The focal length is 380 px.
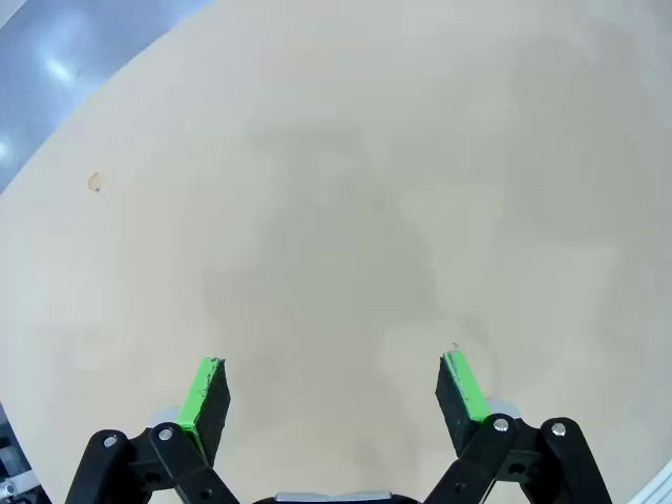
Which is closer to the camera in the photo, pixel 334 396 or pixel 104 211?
pixel 334 396

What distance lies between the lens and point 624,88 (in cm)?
24.8

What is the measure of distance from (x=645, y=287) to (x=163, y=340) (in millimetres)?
379

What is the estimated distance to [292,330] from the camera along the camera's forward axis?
25.6 cm

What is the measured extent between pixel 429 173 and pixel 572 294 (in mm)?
137

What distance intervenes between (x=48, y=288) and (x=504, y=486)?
42.0 centimetres

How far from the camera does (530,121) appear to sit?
255 millimetres

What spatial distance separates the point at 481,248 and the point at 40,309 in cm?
38.7

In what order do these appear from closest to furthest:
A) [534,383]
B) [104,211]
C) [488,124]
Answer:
[534,383] → [488,124] → [104,211]

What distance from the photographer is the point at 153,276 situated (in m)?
0.272

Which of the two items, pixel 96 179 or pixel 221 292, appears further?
pixel 96 179

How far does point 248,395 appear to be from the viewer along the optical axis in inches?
10.00

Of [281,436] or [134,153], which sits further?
[134,153]

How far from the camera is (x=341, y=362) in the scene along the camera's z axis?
250 mm

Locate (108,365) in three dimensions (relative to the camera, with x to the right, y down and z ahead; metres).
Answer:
(-0.188, 0.089, 0.269)

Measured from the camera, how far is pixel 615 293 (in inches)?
9.15

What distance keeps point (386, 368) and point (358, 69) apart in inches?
8.80

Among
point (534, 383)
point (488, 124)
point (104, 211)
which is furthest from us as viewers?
point (104, 211)

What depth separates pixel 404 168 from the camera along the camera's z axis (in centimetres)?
26.1

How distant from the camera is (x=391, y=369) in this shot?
0.246 metres

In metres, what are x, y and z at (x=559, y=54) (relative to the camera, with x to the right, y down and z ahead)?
(0.196, -0.178, 0.258)

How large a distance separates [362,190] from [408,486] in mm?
214

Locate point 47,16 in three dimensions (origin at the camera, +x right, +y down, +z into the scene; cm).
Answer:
(-167.2, -140.8, 141.4)
